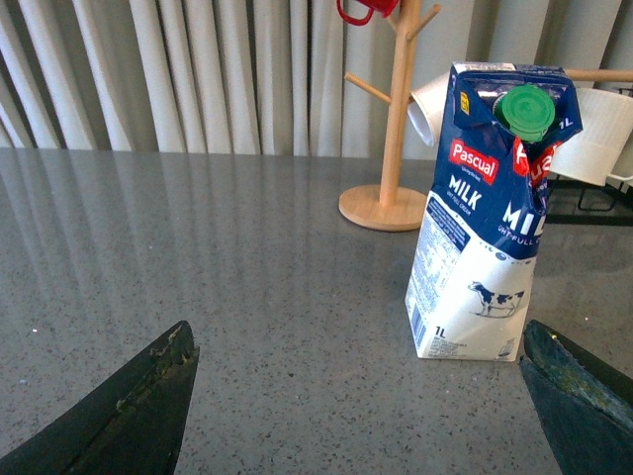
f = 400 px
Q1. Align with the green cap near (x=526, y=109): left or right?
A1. right

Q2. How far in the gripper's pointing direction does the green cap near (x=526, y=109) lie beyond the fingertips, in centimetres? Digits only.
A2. 14.8

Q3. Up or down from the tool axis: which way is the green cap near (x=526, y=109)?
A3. up

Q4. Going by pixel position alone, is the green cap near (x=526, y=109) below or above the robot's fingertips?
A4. above

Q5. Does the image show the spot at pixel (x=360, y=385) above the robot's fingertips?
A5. no

